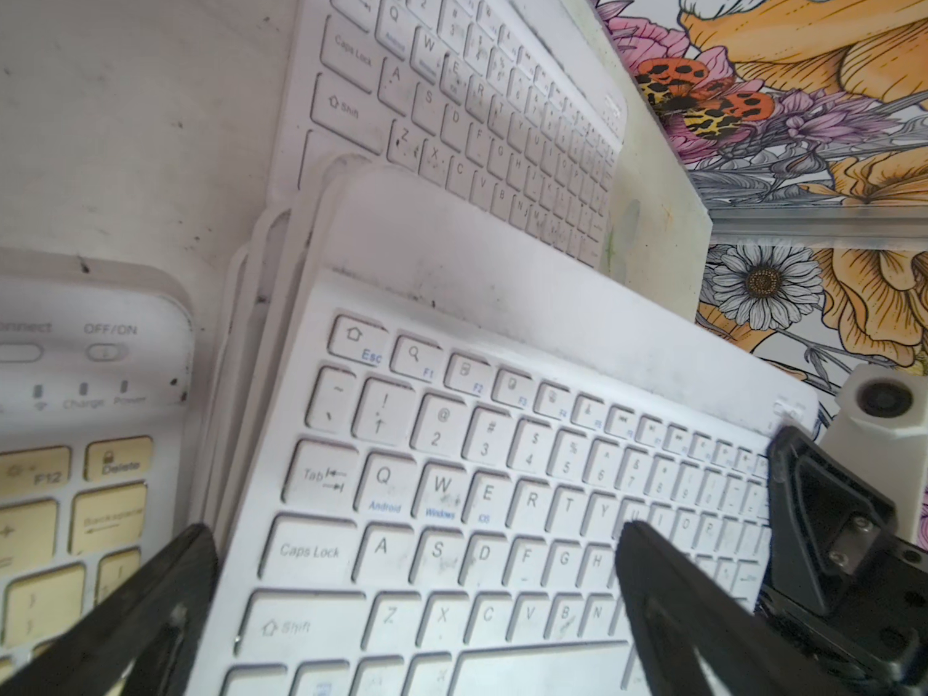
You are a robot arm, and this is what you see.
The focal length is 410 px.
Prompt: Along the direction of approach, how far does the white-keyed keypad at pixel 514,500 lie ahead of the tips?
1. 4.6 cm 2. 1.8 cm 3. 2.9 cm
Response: 3

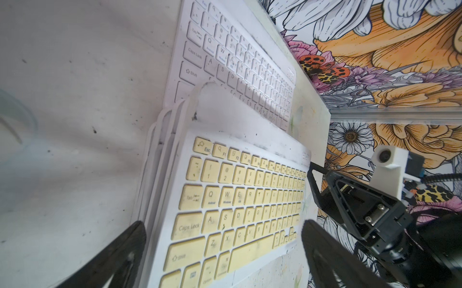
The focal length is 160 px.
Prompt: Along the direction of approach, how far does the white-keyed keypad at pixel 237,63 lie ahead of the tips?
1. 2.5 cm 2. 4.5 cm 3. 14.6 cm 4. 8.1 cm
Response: 3

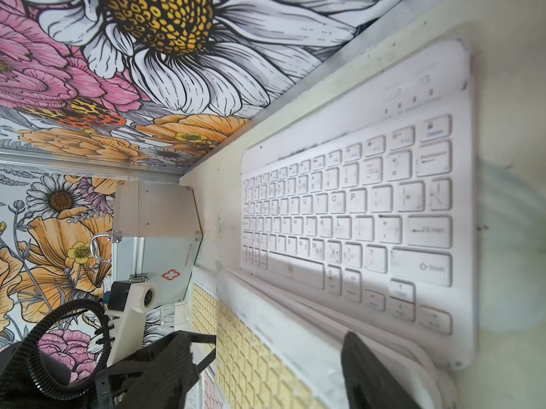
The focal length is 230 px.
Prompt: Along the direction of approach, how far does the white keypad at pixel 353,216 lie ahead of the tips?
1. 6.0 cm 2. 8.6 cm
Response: 2

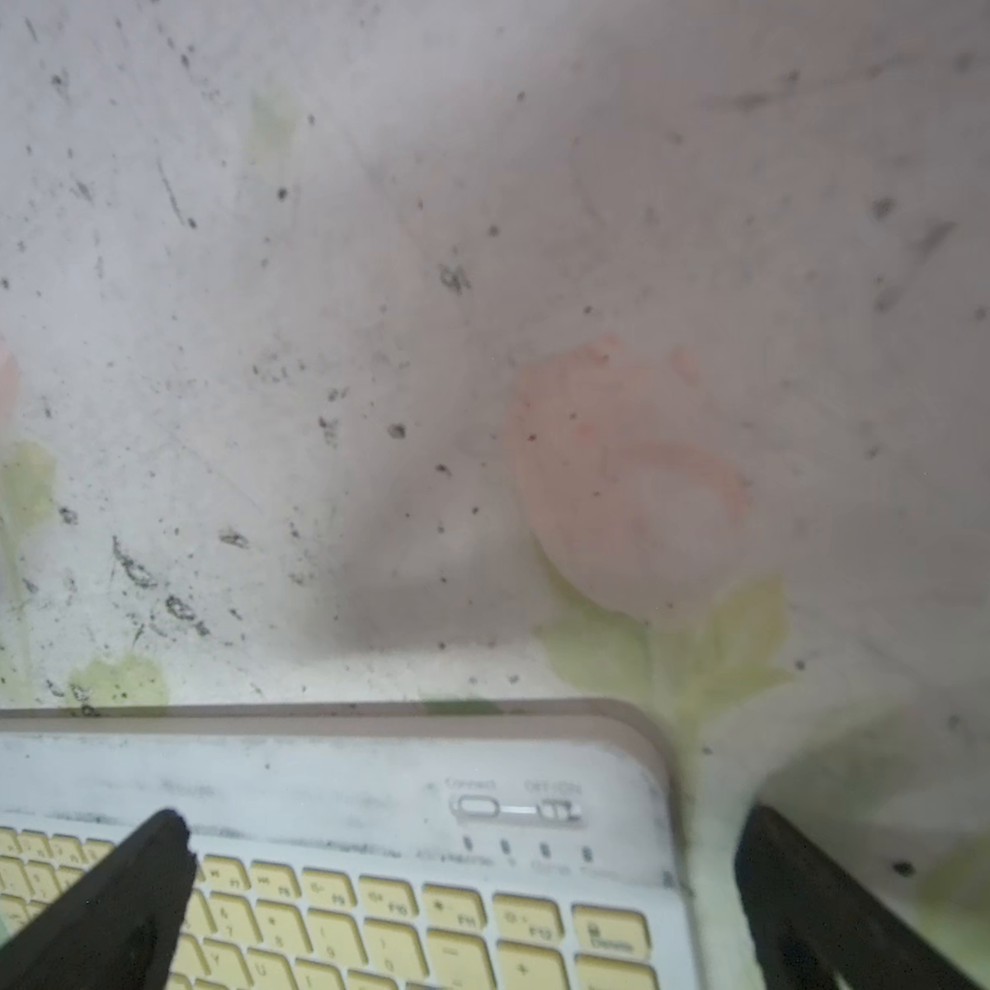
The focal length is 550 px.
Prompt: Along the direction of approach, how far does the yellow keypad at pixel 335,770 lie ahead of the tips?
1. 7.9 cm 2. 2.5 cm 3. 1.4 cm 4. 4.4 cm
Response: 2

